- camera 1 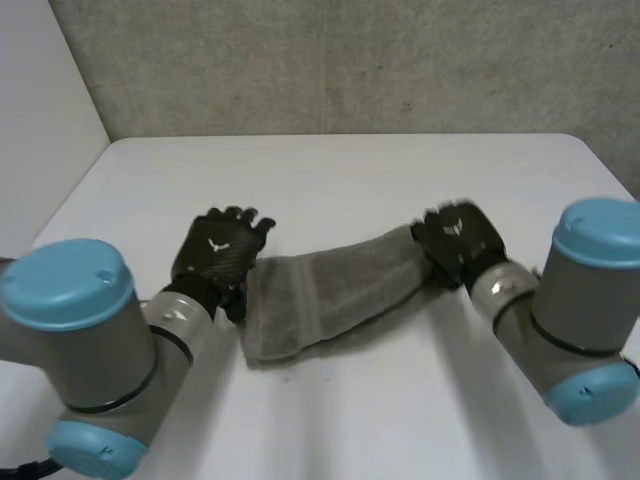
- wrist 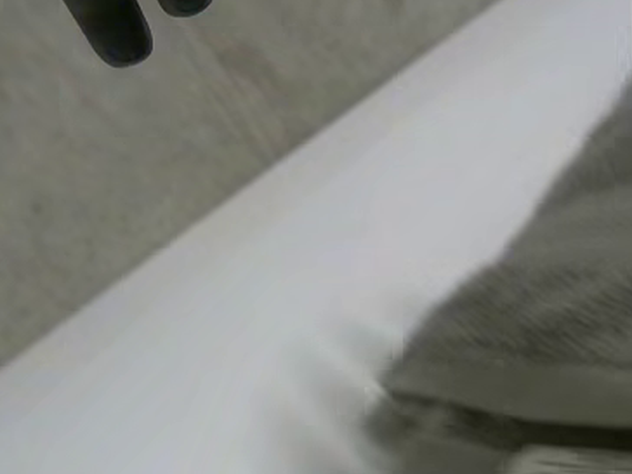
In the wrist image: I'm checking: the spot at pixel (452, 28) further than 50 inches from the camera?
no
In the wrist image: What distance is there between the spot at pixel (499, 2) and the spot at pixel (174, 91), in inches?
14.9 inches
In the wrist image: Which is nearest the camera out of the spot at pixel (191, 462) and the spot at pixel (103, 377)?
the spot at pixel (191, 462)
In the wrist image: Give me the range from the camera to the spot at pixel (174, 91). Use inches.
26.5 inches
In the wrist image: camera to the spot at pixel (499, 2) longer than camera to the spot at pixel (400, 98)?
yes
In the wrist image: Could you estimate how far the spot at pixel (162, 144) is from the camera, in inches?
26.7 inches
